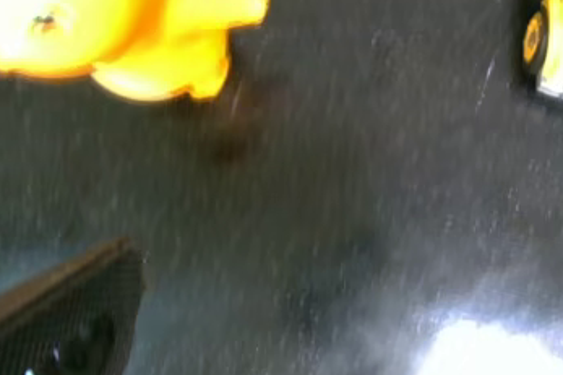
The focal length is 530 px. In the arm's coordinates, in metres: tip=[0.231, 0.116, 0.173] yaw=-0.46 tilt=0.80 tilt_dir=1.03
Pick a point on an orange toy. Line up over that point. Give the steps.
Orange toy: pixel (77, 0)
Where the gripper would land: (349, 300)
Error right in the picture ≈ -0.087 m
Error up in the picture ≈ 0.082 m
Picture right, in the arm's axes = (cos(yaw), sin(yaw)) = (cos(-0.46), sin(-0.46)) = (0.896, -0.444)
Picture up, in the arm's axes = (-sin(yaw), cos(yaw)) = (0.444, 0.896)
Move = error right * picture right + error up * picture up = -0.087 * (0.896, -0.444) + 0.082 * (0.444, 0.896) = (-0.042, 0.112) m
Target = tip + move = (0.231, 0.116) + (-0.042, 0.112) = (0.189, 0.228) m
Length of the move = sqrt((-0.042)^2 + 0.112^2) = 0.120 m
Already lined up (within 0.02 m)? 0.120 >= 0.02, so no
